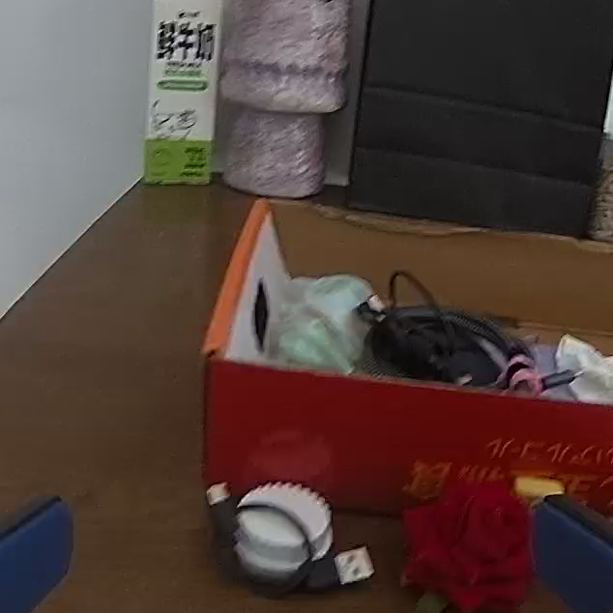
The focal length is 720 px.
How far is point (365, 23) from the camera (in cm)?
73.5
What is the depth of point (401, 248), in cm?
49.3
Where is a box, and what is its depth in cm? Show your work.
Position in the image: (189, 1)
Opposite edges: (150, 74), (217, 78)
Span in pixels = sqrt((217 - 150)^2 + (78 - 74)^2) = 67 px
Physical span: about 7.0 cm
Depth = focal length * physical span / span in pixels = 720 * 7.0 / 67 = 75.2 cm
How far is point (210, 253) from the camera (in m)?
0.59
